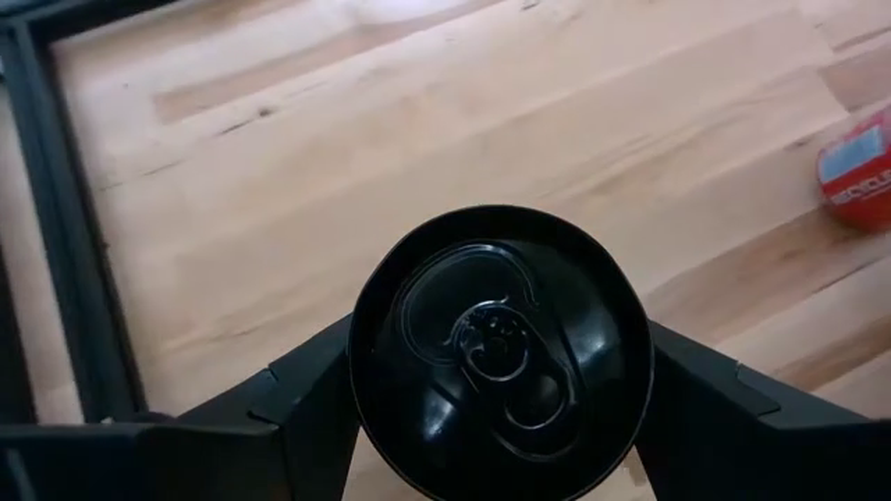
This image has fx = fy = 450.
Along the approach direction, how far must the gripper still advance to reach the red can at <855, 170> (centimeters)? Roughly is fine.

About 16 centimeters, forward only.

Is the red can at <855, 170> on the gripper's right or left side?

Right, judging by the image.

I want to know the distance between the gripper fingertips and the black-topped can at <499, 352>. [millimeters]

26 millimeters, roughly.

